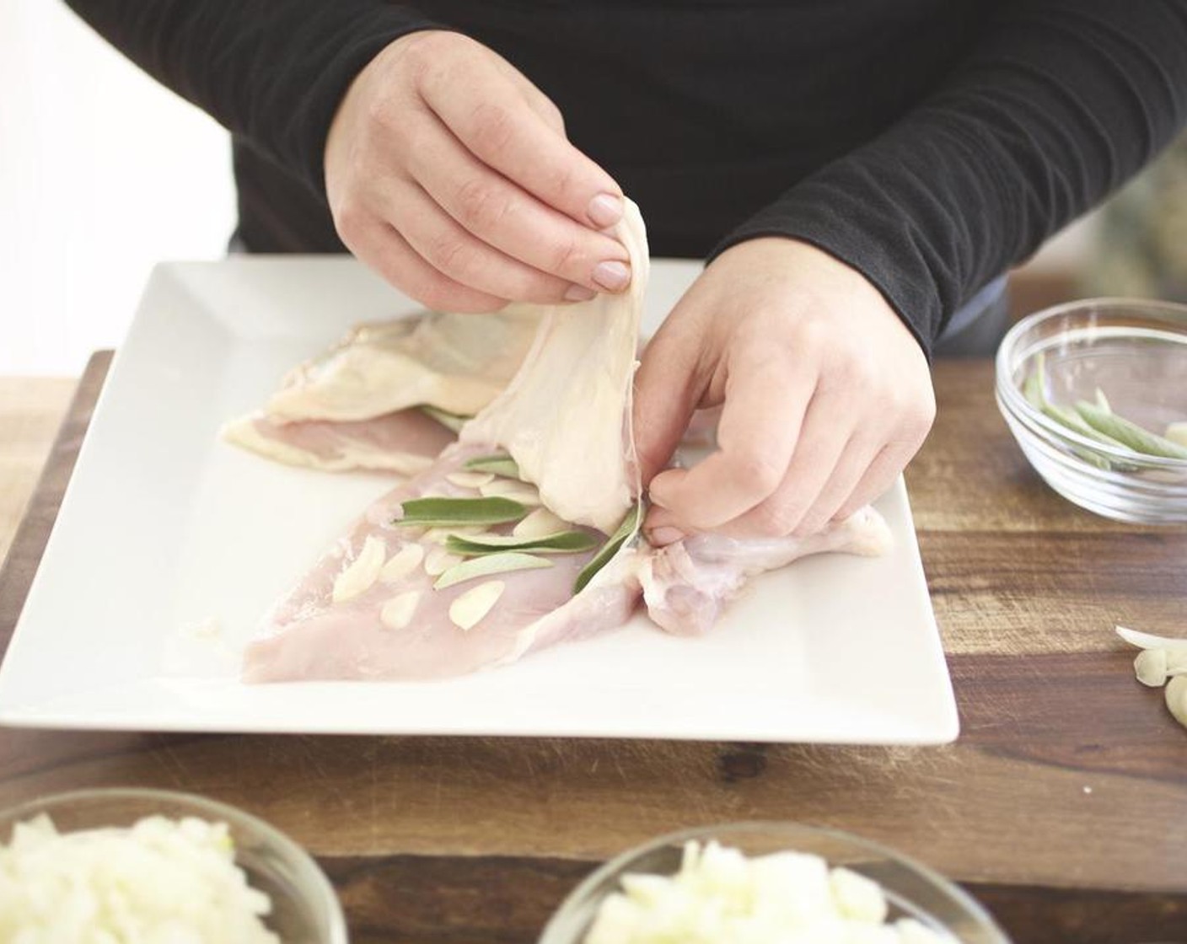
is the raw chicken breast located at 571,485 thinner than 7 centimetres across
no
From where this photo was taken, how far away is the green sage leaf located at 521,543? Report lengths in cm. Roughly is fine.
82
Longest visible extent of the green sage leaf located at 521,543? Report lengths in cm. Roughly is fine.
6
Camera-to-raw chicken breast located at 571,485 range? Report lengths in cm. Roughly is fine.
82
